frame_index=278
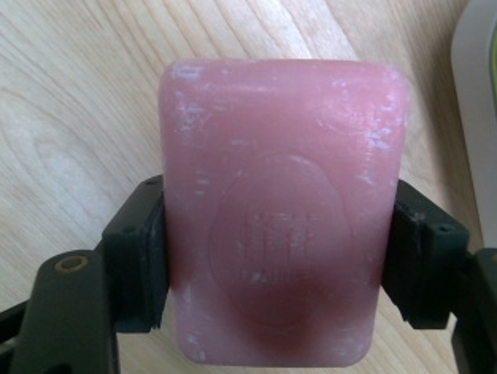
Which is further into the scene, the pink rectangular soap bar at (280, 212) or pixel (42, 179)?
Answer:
pixel (42, 179)
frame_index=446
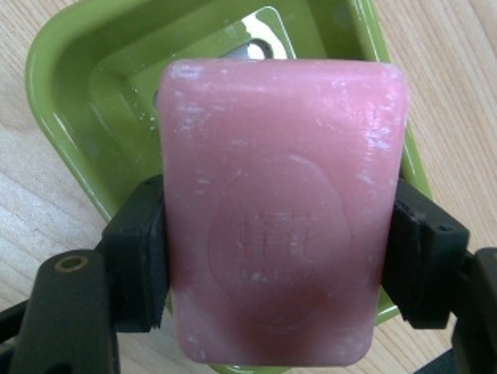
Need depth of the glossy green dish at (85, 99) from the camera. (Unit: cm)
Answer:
10.0
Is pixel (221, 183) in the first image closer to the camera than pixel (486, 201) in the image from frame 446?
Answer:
yes
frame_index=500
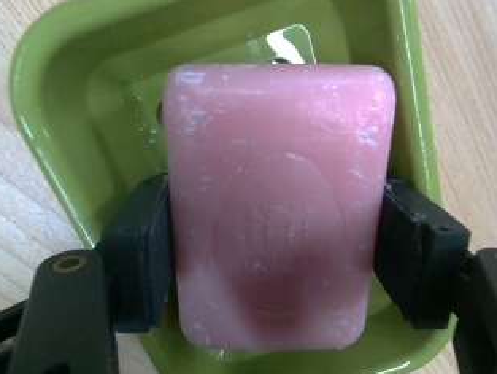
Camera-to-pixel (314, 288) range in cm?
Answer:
8.2
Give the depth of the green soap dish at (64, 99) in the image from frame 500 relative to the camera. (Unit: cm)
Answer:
8.1
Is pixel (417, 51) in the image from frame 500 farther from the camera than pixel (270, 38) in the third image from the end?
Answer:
no
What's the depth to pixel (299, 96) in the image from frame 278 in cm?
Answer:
6.7
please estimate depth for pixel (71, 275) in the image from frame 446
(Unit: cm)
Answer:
6.3
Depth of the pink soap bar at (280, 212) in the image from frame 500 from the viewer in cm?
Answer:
7.6
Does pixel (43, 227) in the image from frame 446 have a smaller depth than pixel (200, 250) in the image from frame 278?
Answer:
no
